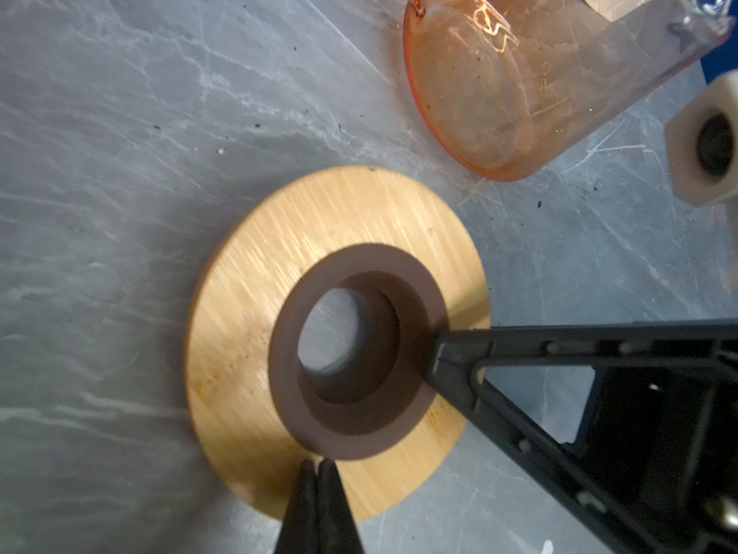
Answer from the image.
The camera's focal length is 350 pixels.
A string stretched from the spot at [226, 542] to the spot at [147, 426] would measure 0.041 m.
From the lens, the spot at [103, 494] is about 0.083 m away.
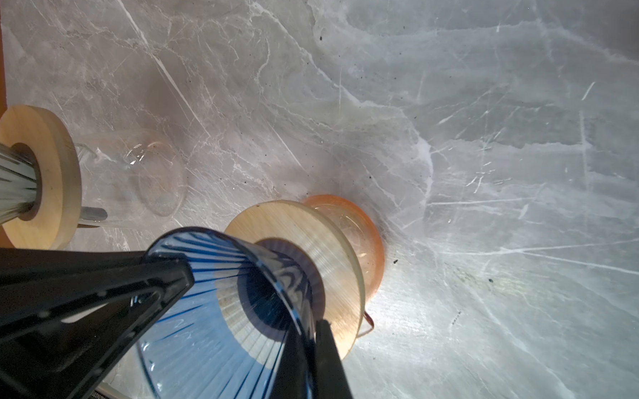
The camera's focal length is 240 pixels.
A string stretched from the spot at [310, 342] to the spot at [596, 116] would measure 0.227 m.
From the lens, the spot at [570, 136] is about 0.169 m away.
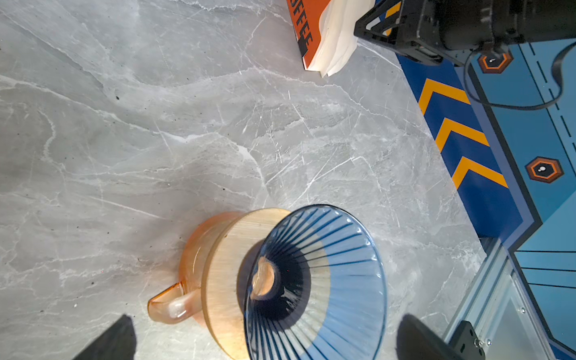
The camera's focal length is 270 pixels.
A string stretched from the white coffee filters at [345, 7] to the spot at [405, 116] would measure 0.246 m.
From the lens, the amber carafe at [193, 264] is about 0.222 m away.
